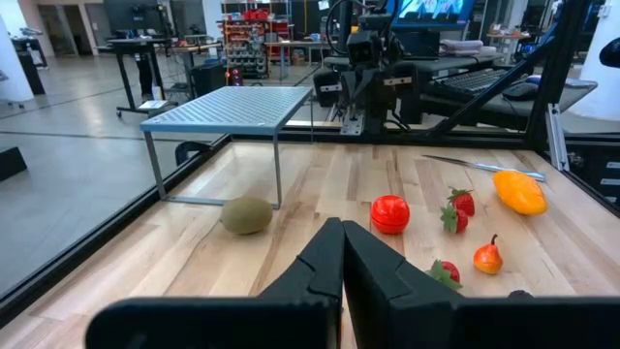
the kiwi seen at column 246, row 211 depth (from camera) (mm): 394
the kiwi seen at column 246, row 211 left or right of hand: left
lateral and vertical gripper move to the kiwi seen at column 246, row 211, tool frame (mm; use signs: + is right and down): -94, 119
